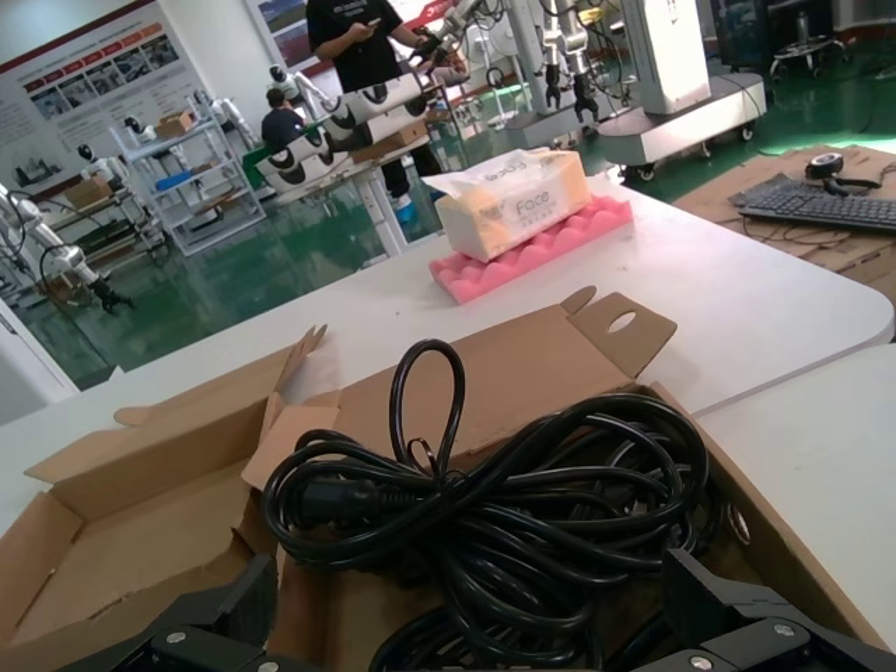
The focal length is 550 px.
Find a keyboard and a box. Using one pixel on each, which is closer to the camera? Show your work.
Keyboard: at (814, 206), depth ≈ 124.8 cm
Box: at (88, 192), depth ≈ 589.7 cm
Compare the depths: 124.8 < 589.7
Closer: keyboard
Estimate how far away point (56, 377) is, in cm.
223.4
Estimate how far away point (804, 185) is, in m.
1.37
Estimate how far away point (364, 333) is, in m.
0.66
